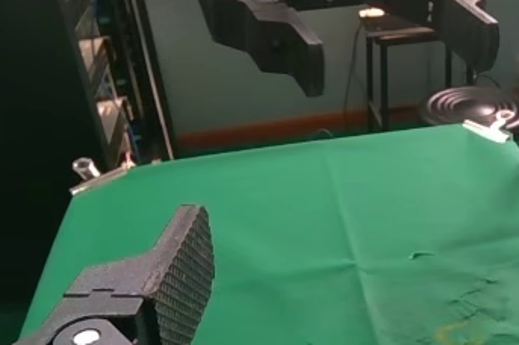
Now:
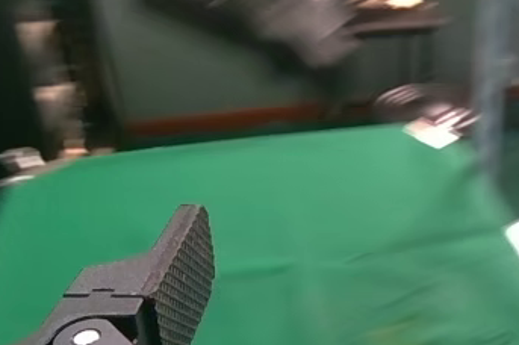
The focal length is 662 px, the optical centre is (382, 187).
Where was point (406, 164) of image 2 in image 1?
[463, 160]
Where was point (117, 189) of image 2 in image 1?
[176, 195]
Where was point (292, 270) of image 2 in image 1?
[351, 269]
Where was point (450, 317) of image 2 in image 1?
[512, 313]
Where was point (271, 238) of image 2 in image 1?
[329, 238]
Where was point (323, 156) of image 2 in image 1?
[376, 157]
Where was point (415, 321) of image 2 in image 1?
[477, 318]
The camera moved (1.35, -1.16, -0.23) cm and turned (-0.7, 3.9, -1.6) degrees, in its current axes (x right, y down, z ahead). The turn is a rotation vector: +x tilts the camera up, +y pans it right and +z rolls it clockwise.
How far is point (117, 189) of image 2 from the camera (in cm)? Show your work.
Same point in image 1: (176, 195)
Lens distortion: small
Corrected for the turn = (176, 195) rotated by (0.7, -3.9, 1.6) degrees = (125, 180)
Disparity in y = 180 - 189 = -9 px, too small to triangulate
Estimated depth ~ 85.8 cm
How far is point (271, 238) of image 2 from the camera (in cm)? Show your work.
Same point in image 1: (329, 238)
Lens distortion: small
Corrected for the turn = (329, 238) rotated by (0.7, -3.9, 1.6) degrees = (282, 228)
Disparity in x = 282 - 271 = 11 px
Pixels from centre = 282 - 382 = -100 px
Depth = (focal length * move right - pixels from centre * move ahead) / disparity = (662 * 1.35 - (-100) * (-0.23)) / 11 = (893.7 - 23) / 11 = 870.7 / 11 = 79.2 cm
